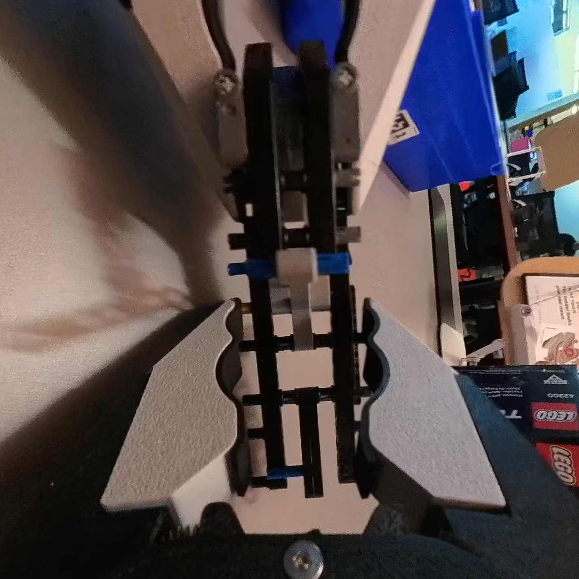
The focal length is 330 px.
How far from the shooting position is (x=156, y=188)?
140 mm

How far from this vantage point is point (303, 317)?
0.407ft

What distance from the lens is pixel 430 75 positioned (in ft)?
0.863

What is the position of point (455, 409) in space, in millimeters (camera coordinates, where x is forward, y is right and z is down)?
(75, 40, 30)

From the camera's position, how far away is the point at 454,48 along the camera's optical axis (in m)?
0.240

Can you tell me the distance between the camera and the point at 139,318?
0.122 metres

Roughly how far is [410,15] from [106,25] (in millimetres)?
111

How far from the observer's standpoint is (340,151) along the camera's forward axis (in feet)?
0.323

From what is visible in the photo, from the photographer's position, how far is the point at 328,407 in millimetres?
207

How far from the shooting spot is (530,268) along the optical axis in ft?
1.302

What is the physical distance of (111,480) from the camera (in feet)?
0.201

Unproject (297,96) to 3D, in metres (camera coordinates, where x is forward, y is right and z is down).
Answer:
(0.104, 0.003, -0.054)

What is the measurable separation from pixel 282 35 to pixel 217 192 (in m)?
0.179

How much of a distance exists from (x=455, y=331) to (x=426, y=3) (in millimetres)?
516

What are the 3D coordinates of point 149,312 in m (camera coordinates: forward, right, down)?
(0.125, -0.052, 0.010)
